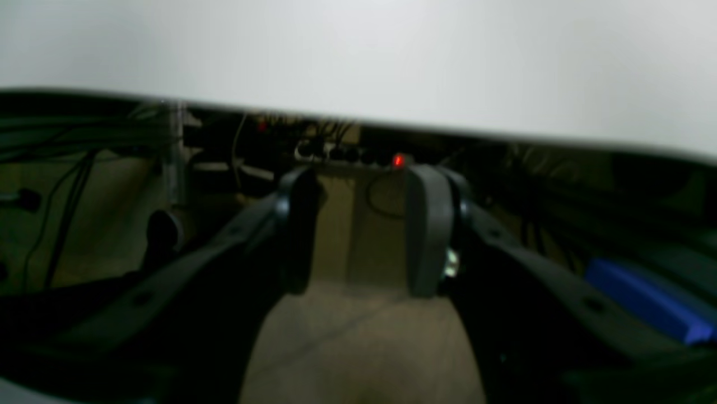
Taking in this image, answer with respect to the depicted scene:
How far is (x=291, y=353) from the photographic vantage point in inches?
29.43

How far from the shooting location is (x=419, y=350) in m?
0.711

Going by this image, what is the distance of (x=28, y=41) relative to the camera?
0.136 meters

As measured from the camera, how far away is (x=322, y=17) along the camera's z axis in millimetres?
123

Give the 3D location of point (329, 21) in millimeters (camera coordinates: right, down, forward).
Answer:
(-14, -75, 123)

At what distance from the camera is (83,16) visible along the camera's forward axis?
0.433 feet

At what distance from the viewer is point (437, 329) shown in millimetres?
696

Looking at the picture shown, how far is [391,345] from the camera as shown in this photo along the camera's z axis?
2.347ft

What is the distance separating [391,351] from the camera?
71.8 cm

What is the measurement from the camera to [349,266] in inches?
27.05
